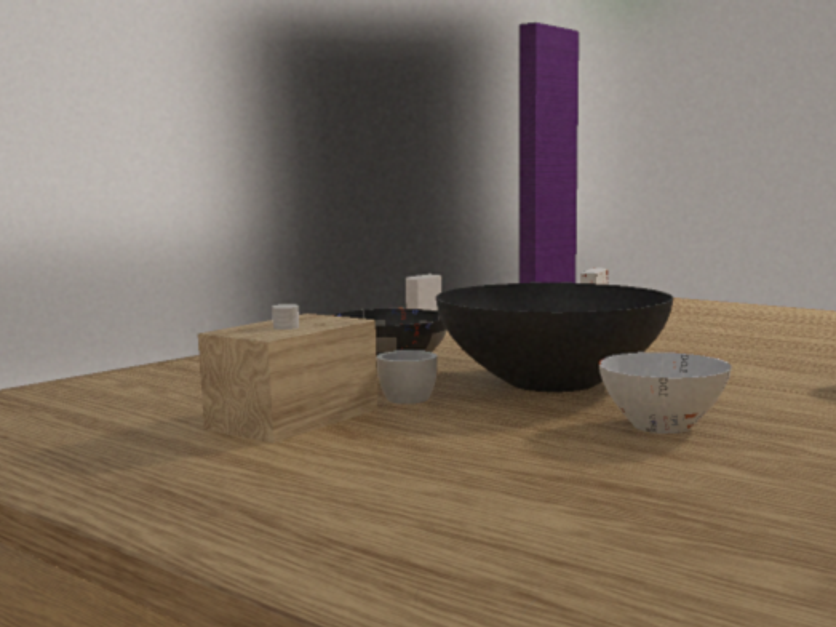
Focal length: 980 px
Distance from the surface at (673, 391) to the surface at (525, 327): 0.154 meters
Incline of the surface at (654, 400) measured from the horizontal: 63 deg
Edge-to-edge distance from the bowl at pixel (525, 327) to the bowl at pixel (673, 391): 0.027 meters
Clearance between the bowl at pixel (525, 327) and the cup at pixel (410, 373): 0.025 meters
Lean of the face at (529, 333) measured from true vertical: 21 deg
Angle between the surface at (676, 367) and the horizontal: 71 deg
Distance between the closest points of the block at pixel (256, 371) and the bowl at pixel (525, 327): 0.076 meters
